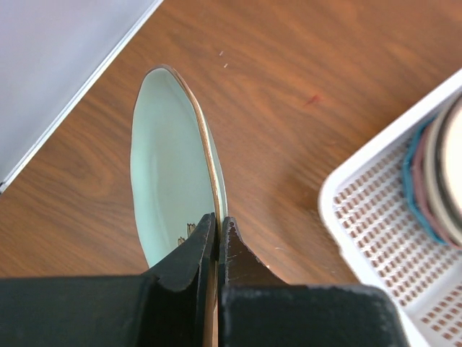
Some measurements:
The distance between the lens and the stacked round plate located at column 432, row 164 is 11 inches.
